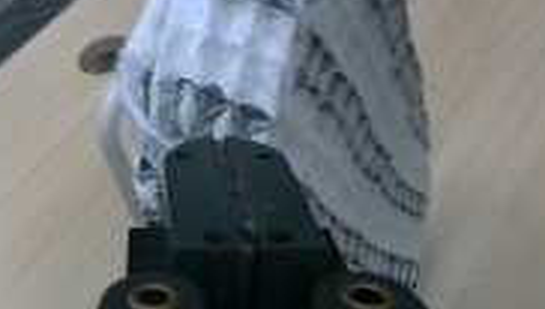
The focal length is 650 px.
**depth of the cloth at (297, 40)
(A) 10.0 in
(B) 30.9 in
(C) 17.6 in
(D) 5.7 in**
(D) 5.7 in

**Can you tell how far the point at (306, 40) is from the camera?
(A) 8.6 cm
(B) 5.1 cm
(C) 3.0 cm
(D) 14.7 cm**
(D) 14.7 cm

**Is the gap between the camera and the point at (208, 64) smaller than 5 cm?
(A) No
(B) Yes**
(A) No

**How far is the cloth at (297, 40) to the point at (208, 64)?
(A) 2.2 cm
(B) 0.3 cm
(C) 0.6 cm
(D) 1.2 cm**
(A) 2.2 cm

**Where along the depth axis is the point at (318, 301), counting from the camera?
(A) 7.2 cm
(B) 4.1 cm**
(A) 7.2 cm

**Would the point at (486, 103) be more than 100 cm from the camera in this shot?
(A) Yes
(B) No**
(B) No

